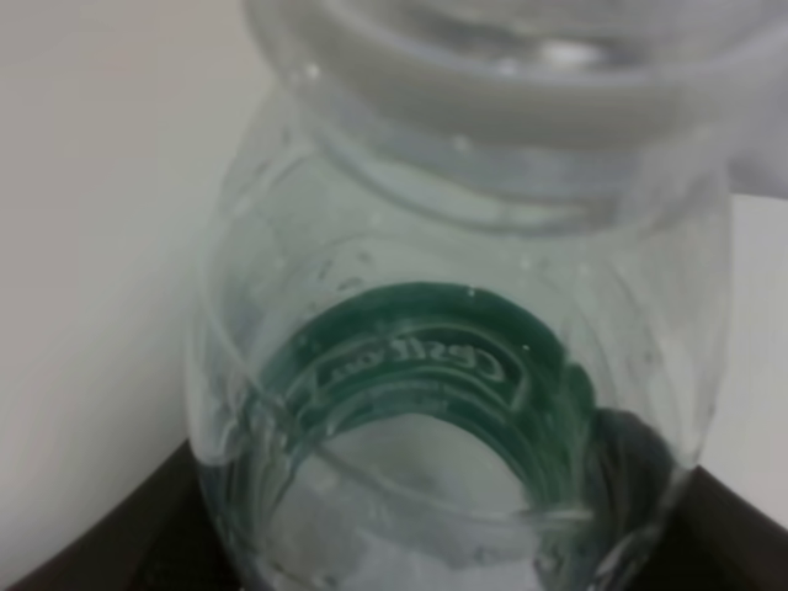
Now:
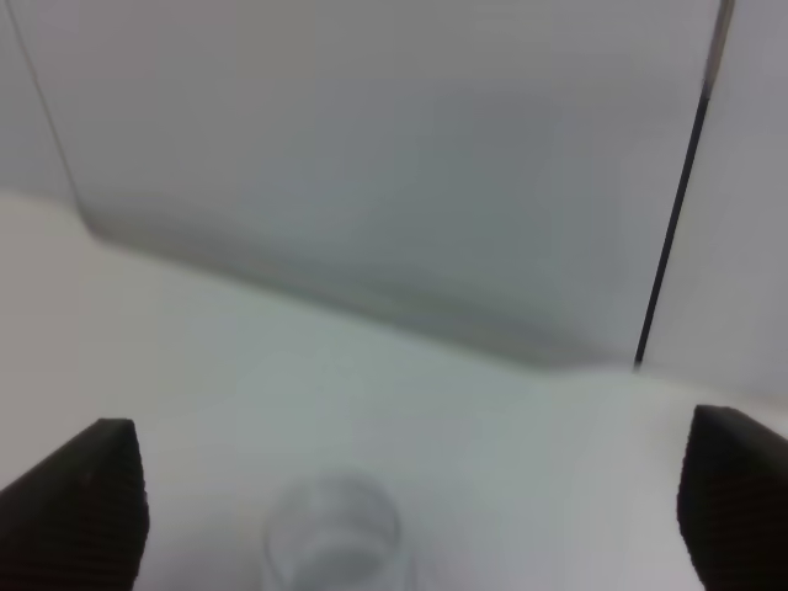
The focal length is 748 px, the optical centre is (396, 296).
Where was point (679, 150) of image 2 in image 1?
out of view
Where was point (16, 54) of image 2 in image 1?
out of view
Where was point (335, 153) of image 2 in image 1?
out of view
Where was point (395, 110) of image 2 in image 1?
out of view
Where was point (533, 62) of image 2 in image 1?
out of view
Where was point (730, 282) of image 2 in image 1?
out of view
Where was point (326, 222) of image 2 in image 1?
out of view
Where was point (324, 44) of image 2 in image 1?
out of view
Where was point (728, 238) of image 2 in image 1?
out of view
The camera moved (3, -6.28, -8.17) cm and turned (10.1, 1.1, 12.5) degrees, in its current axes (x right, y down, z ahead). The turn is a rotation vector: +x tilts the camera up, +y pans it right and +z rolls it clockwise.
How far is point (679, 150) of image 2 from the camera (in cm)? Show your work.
Match in image 1: out of view, so can't triangulate
Depth ≈ 36.6 cm
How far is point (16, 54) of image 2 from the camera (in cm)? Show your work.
Match in image 1: out of view, so can't triangulate
Depth ≈ 55.1 cm
